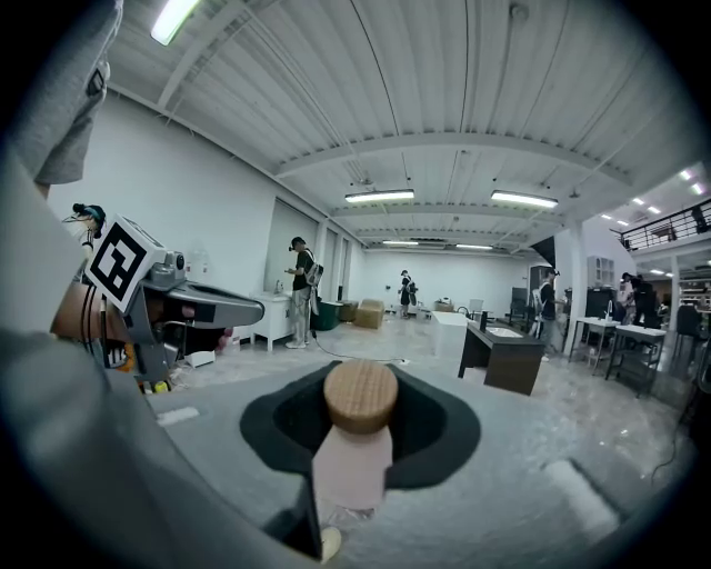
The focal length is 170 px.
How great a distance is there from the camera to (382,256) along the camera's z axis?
6197mm

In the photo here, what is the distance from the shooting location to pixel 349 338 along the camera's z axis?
3.36m

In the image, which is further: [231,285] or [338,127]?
[231,285]

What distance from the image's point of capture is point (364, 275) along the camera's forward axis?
6336 millimetres

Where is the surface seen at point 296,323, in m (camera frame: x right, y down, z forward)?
(-1.023, 0.814, 2.569)

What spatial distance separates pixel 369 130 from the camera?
1721 mm

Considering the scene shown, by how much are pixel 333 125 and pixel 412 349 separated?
3.76 m

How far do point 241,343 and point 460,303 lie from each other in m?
6.18

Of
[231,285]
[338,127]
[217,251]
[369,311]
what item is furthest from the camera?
[369,311]

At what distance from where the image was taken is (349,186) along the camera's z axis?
3.15 meters

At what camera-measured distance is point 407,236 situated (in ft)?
17.52

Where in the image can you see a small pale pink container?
[354,468]

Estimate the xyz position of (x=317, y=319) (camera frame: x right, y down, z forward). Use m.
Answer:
(-0.951, 1.038, 3.683)

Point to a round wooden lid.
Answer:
[360, 396]

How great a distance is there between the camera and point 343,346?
2905mm

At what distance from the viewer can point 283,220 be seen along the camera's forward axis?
3.23 m

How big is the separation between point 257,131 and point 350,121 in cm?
129.1

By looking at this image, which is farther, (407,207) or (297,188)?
(407,207)

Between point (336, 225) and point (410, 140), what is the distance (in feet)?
11.99
